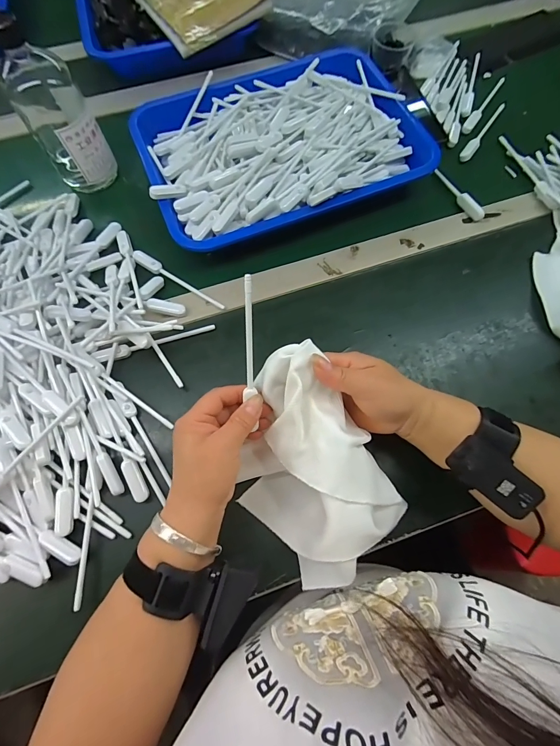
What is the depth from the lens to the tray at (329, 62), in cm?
47.2
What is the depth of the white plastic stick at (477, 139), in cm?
51.9
